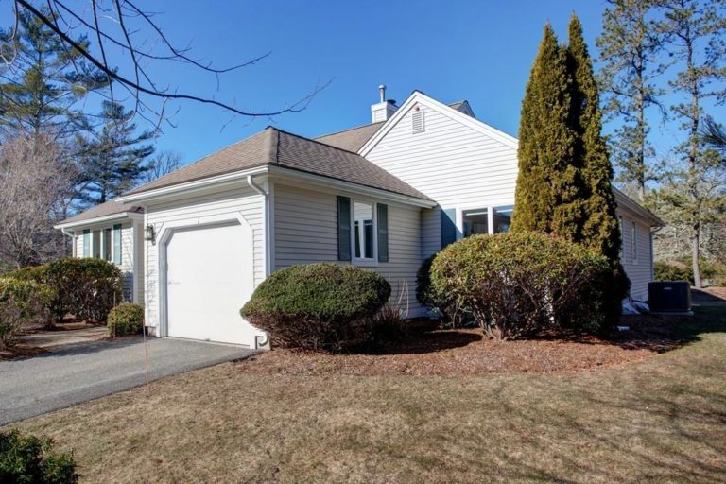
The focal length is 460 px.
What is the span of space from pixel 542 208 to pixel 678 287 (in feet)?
24.0

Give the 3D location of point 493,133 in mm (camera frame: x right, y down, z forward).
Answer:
(3188, -2636, 11148)

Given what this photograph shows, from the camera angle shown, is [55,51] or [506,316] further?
[506,316]

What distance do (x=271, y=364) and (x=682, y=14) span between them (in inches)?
1034

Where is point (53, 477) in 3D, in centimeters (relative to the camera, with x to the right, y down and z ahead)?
(-150, 115, 222)

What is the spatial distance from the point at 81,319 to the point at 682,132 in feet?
72.1

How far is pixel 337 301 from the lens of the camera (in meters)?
6.85

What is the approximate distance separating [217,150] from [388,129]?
481 centimetres

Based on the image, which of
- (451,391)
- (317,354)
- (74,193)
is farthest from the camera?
(74,193)

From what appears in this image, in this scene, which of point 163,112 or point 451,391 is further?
point 451,391

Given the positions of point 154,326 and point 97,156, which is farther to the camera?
point 97,156

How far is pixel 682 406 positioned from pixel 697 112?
74.9ft

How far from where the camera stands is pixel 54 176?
1809 centimetres

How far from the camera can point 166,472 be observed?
3.49 meters

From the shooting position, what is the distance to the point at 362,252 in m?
10.3

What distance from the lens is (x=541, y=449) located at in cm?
379

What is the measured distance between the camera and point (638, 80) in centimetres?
2447

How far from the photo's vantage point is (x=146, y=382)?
5.97m

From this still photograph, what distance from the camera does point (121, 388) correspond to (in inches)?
225

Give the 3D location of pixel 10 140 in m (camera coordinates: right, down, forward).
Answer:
(-13.33, -3.85, 17.33)

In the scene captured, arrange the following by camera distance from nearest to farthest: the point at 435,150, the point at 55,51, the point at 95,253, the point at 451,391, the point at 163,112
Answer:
the point at 163,112 → the point at 55,51 → the point at 451,391 → the point at 435,150 → the point at 95,253

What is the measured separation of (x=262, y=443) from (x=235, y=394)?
1545mm

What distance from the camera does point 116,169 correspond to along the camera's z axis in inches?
1026
